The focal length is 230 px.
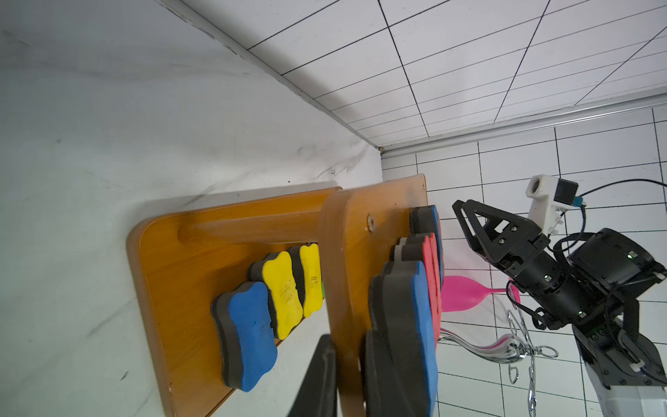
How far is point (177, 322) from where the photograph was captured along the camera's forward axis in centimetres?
15.6

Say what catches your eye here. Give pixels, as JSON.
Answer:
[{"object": "end blue eraser", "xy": [421, 325]}]

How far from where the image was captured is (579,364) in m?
0.551

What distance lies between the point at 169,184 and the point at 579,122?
31.22 inches

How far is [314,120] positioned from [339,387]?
0.342 metres

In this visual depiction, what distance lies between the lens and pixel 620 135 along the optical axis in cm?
51.9

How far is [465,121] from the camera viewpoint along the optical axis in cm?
57.3

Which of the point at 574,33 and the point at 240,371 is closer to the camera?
the point at 240,371

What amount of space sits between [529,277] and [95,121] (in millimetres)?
379

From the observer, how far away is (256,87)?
255 millimetres

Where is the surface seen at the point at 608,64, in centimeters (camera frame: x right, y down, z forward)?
(42.4, -22.0, 37.7)

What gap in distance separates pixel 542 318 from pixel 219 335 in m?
0.363

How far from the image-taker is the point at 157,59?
0.166 metres

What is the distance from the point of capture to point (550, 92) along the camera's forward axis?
1.500ft

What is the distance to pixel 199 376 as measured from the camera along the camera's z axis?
0.167m

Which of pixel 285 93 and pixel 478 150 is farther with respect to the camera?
pixel 478 150

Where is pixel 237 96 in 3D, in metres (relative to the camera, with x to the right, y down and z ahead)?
(-0.106, -0.104, 0.230)

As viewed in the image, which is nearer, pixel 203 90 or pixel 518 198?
pixel 203 90
